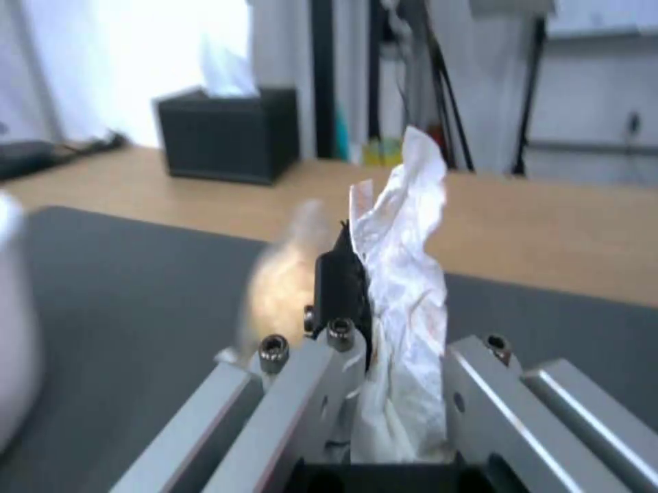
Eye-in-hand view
Input: Between the spot at pixel (153, 370) and the spot at pixel (408, 203), what's the distance (metres)? Reply in plain English.
Output: That's roughly 0.212 m.
Input: Between the spot at pixel (508, 98) and the spot at pixel (192, 273), what's the distance (metres)? Reply in plain English.
Output: That's roughly 2.723 m.
Input: Between the spot at pixel (149, 431) and the spot at pixel (92, 343), what's the distance (metres)? Reply in plain English.
Output: That's roughly 0.105 m.
Input: From where the camera stands, is the spot at pixel (149, 431) or the spot at pixel (86, 175) closer? Reply in plain English.
Output: The spot at pixel (149, 431), I think.
Input: Can you tell how far the spot at pixel (92, 343) is from the camera (metres)? Reply in plain English.
Output: I'd estimate 0.269 m.
Input: Where along the depth axis is the spot at pixel (192, 273), counting from the camera (metres)? Reply in plain English.
Output: About 0.337 m from the camera.
